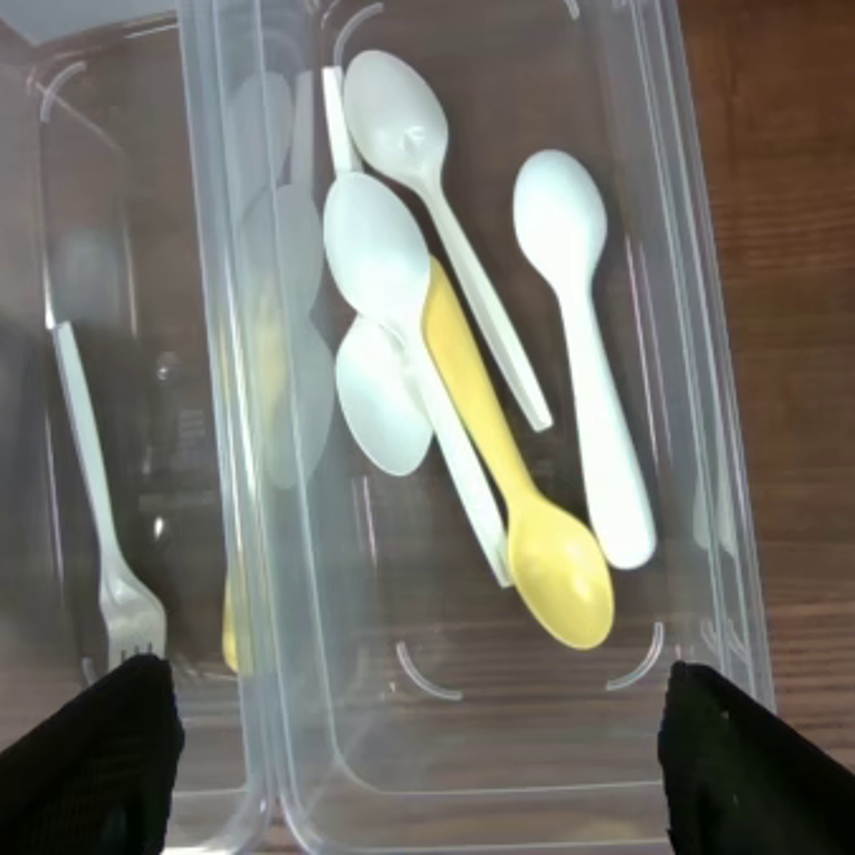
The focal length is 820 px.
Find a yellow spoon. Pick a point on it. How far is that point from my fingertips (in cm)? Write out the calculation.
Where the fingertips would meet: at (415, 698), depth ≈ 9.5 cm
Yellow spoon: at (557, 560), depth ≈ 29.3 cm
Ahead = object depth - fingertip depth = 29.3 - 9.5 = 19.8 cm
Right of the fingertips ≈ 5.0 cm
Down from the fingertips ≈ 2.4 cm
Straight-line distance = √(ahead² + right² + down²) = √(19.8² + 5.0² + 2.4²) = 20.6 cm
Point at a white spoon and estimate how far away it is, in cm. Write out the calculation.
Pixel: (562, 223)
Edges: (549, 150), (618, 566)
Size in pixels = √((618 - 549)² + (566 - 150)²) = 422 px
True size ≈ 15.7 cm
Depth = focal length × true size / size in pixels = 820 × 15.7 / 422 = 30.5 cm
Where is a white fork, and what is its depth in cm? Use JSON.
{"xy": [130, 605], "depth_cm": 33.4}
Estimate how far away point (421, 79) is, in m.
0.332
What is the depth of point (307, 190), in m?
0.335
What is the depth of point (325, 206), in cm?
33.4
